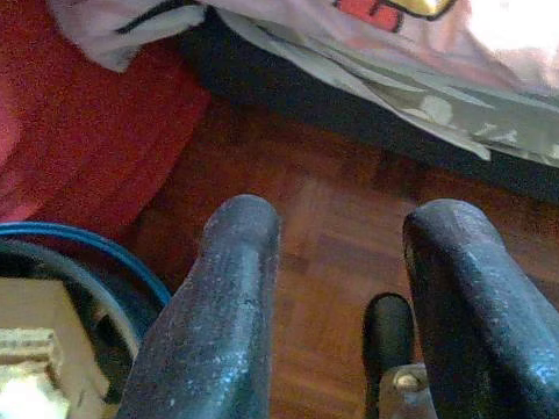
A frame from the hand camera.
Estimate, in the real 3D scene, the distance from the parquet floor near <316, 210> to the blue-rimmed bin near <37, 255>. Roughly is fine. about 400 millimeters
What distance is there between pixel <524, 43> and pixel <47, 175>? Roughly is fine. about 418 millimeters
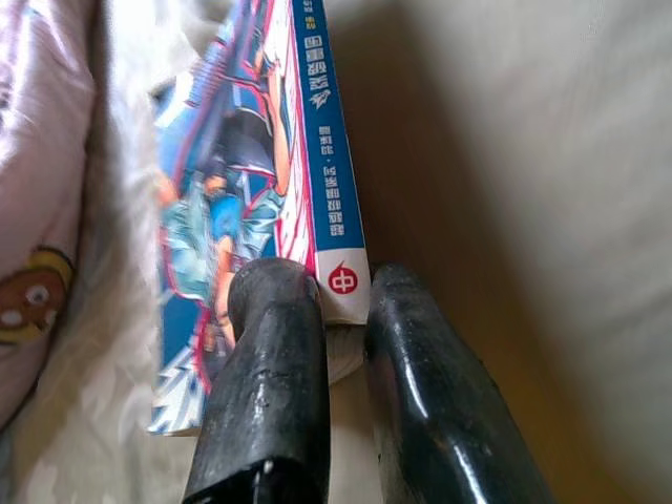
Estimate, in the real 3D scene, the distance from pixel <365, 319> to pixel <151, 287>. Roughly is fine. about 179 millimeters
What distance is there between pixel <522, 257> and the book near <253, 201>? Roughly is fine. about 100 millimeters
